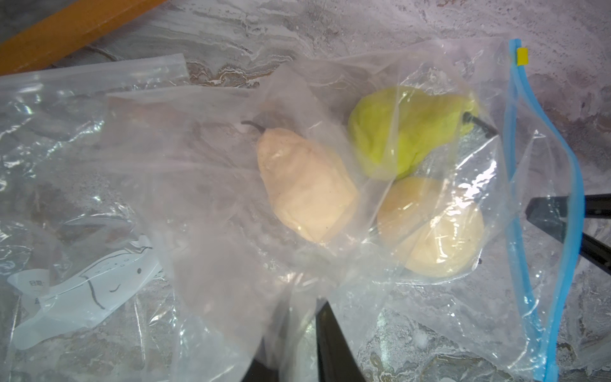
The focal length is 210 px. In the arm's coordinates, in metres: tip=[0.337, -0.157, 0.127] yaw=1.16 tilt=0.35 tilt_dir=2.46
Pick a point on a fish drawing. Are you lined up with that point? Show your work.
Fish drawing: at (77, 303)
Where the gripper would land: (292, 226)
Offset right in the picture ≈ -0.198 m
Offset up in the picture ≈ -0.060 m
Picture right, in the arm's axes = (cos(yaw), sin(yaw)) = (cos(1.16), sin(1.16)) = (0.399, 0.917)
Picture up, in the arm's axes = (-sin(yaw), cos(yaw)) = (-0.917, 0.399)
Move = offset right · picture right + offset up · picture up = -0.198 · (0.399, 0.917) + (-0.060) · (-0.917, 0.399) = (-0.024, -0.206) m
New position = tip + move = (0.337, -0.157) + (-0.024, -0.206) = (0.313, -0.363) m
Length of the move = √((-0.024)² + (-0.206)²) = 0.207 m
Lined up (within 0.02 m)? 0.207 ≥ 0.02, so no
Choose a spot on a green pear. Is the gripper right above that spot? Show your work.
Green pear: at (429, 116)
Where the gripper would land: (292, 226)
Offset right in the picture ≈ 0.097 m
Offset up in the picture ≈ 0.089 m
Picture right, in the arm's axes = (cos(yaw), sin(yaw)) = (cos(1.16), sin(1.16)) = (0.399, 0.917)
Picture up, in the arm's axes = (-sin(yaw), cos(yaw)) = (-0.917, 0.399)
Move = offset right · picture right + offset up · picture up = 0.097 · (0.399, 0.917) + 0.089 · (-0.917, 0.399) = (-0.043, 0.124) m
New position = tip + move = (0.337, -0.157) + (-0.043, 0.124) = (0.294, -0.033) m
Length of the move = √((-0.043)² + 0.124²) = 0.131 m
Lined up (within 0.02 m)? 0.131 ≥ 0.02, so no
